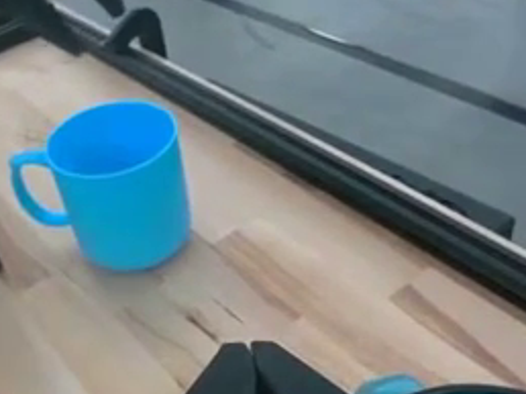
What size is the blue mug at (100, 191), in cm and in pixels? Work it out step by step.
Actual size ≈ 10.8 cm
Endpoints: (87, 110), (112, 267)
Size in pixels = √((112 - 87)² + (267 - 110)²) = 159 px
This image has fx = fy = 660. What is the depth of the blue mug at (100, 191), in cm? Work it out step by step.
Distance from the camera = focal length × actual size / size in pixels = 660 × 10.8 / 159 = 44.8 cm
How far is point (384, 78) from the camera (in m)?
2.191
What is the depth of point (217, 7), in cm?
278.5
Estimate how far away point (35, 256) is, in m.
0.487
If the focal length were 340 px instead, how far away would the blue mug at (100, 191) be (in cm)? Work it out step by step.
Distance from the camera = focal length × actual size / size in pixels = 340 × 10.8 / 159 = 23.1 cm
